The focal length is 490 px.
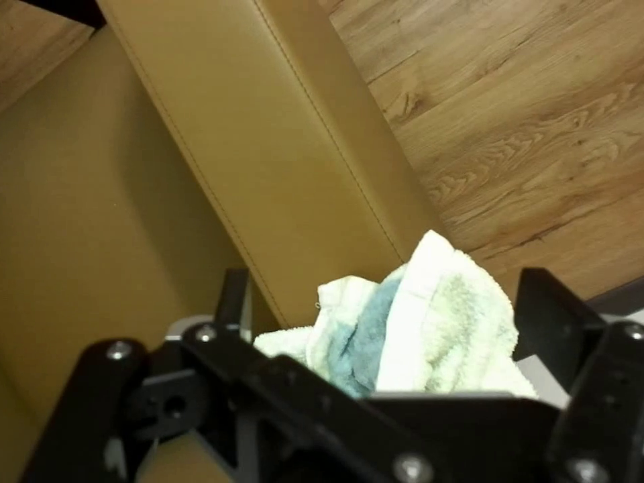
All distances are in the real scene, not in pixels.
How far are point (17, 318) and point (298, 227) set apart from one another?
0.56 metres

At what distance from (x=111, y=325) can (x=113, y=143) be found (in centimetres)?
23.9

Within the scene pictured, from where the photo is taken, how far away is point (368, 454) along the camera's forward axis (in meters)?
0.07

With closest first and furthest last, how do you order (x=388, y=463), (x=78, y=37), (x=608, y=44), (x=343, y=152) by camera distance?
(x=388, y=463) < (x=343, y=152) < (x=608, y=44) < (x=78, y=37)

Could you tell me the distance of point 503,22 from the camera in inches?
35.95

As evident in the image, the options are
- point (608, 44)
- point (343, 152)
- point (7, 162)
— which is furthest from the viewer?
point (608, 44)

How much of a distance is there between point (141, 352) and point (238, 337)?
0.072ft

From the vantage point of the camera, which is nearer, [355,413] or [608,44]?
[355,413]

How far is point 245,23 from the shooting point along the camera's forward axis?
32.0 cm

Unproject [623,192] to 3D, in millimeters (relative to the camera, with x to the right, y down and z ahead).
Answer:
(542, -89, 920)

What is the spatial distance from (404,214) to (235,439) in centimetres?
31.8

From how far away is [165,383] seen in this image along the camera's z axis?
0.356 feet

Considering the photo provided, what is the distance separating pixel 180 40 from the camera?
33.0 cm

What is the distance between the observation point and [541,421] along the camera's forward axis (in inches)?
3.64

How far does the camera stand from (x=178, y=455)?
0.67m

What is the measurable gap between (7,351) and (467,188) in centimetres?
83.5

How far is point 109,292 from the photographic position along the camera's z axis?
63.0cm

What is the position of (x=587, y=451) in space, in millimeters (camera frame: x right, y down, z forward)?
(38, 31, 74)

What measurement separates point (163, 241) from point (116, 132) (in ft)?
0.47

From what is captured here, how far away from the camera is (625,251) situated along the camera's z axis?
935mm

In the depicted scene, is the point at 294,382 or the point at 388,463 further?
the point at 294,382

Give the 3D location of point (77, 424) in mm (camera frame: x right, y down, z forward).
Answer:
(-43, 32, 84)

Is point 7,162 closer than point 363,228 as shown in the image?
No
